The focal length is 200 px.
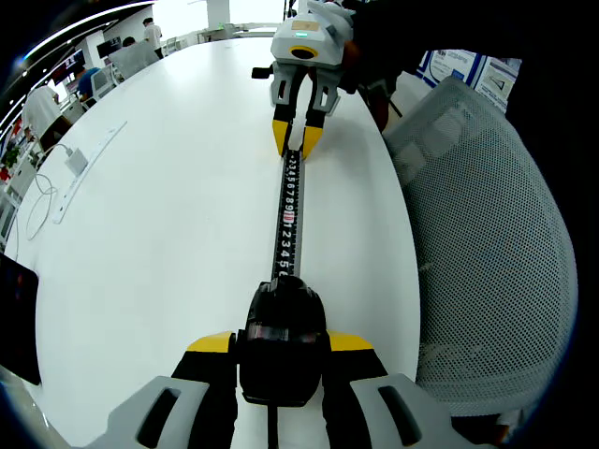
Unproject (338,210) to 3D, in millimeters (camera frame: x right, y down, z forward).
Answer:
(57, -30, 223)

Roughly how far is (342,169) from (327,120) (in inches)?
5.22

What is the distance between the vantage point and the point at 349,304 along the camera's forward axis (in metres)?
0.18

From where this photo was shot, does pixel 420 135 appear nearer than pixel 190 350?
No

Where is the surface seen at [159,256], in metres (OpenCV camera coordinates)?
(-0.140, 0.021, 0.183)

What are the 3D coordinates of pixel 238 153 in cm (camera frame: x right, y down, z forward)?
(-7.0, -11.6, 25.4)

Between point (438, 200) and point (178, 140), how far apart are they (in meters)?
0.42

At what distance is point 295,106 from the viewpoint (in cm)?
21.1

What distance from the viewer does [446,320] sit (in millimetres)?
161

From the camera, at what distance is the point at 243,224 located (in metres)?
0.21

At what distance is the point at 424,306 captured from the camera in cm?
20.0

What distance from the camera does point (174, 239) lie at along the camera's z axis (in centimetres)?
19.3

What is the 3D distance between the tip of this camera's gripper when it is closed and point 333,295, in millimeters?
77

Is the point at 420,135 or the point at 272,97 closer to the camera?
the point at 272,97

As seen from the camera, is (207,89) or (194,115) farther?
(207,89)

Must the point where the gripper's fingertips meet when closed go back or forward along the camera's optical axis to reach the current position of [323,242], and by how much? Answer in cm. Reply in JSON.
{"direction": "forward", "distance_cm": 8.9}

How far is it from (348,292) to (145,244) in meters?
0.23

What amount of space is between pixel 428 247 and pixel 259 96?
0.42 meters

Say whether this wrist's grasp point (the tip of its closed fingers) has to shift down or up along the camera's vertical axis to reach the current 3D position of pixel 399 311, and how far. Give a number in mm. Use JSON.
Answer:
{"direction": "down", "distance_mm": 21}

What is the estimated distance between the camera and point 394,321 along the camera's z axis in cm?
17.2

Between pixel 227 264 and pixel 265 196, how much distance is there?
0.288 feet

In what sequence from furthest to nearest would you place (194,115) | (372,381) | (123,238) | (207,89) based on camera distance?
(207,89)
(194,115)
(123,238)
(372,381)

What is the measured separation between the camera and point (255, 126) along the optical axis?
0.29 metres

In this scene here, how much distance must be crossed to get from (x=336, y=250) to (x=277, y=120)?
17.1cm

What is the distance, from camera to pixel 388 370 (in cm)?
14.9

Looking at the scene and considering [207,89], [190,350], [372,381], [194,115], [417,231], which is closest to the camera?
[372,381]

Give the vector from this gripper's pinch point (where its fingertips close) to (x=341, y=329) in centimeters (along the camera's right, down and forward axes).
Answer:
(4.6, 2.8, 5.1)
